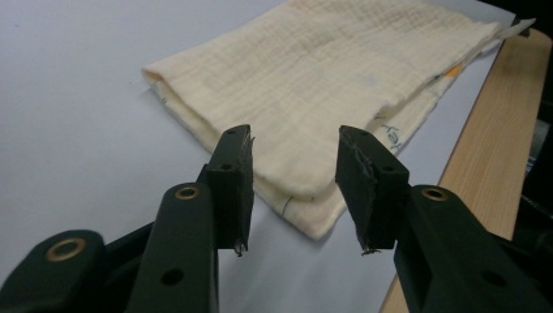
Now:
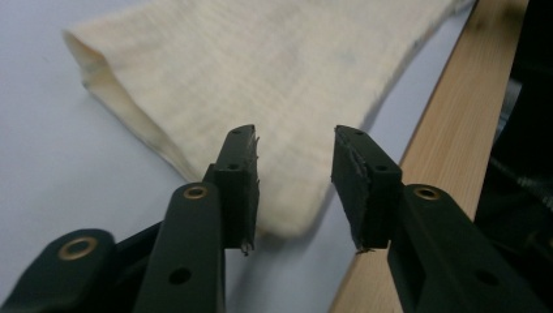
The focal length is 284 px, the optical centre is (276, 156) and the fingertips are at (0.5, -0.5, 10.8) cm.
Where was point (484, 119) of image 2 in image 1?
[514, 152]
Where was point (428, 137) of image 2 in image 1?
[461, 165]
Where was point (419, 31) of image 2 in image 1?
[441, 67]
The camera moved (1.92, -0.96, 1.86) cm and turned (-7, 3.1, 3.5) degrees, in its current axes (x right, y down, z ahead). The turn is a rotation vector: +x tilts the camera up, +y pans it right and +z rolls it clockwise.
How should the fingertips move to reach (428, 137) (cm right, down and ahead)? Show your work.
Same point in image 1: (461, 165)
Lens distortion: small, but the parallax is too slight for a reliable depth
Depth ≈ 18.2 cm
Right of the camera = (x − centre x) × depth / focal length = (428 − 276) × 18.2 / 284 = 9.7 cm
Down from the camera = (y − centre y) × depth / focal length = (137 − 156) × 18.2 / 284 = -1.2 cm
Offset = (right, down, depth) − fingertips = (9.7, -1.2, 18.2) − (0.5, -0.5, 10.8) = (9.2, -0.7, 7.4) cm
Between the fingers? no
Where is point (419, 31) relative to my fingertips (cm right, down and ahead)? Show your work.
Same point in image 1: (441, 67)
Lens distortion: too large to triangulate
Depth ≈ 21.4 cm
Right of the camera = (x − centre x) × depth / focal length = (419 − 276) × 21.4 / 284 = 10.8 cm
Down from the camera = (y − centre y) × depth / focal length = (31 − 156) × 21.4 / 284 = -9.4 cm
Offset = (right, down, depth) − fingertips = (10.8, -9.4, 21.4) − (0.5, -0.5, 10.8) = (10.3, -8.9, 10.6) cm
Between the fingers? no
